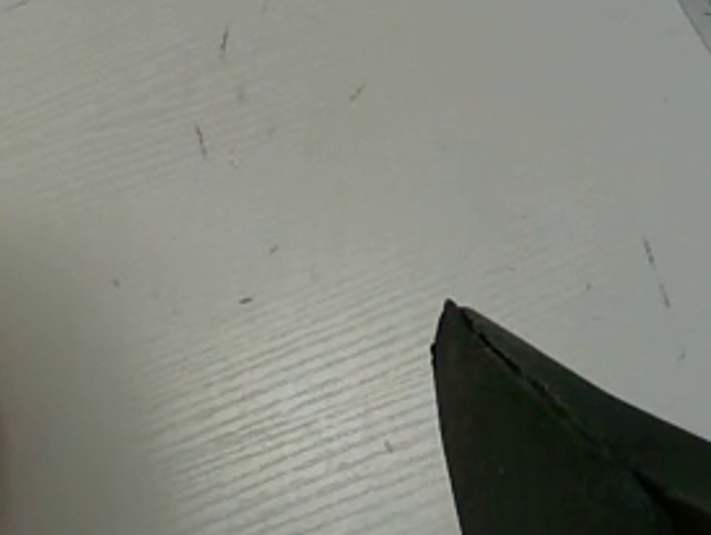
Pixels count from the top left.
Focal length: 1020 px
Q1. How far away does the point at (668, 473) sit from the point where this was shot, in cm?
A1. Approx. 9.2 cm.

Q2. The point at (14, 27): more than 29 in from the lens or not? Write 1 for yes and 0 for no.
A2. 0

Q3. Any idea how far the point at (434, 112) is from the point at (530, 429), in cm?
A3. Approx. 28.7 cm.

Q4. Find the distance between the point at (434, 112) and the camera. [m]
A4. Approx. 0.389 m.

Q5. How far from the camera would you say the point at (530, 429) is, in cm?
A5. Approx. 11.2 cm.

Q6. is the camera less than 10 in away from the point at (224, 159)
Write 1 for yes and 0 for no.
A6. 0

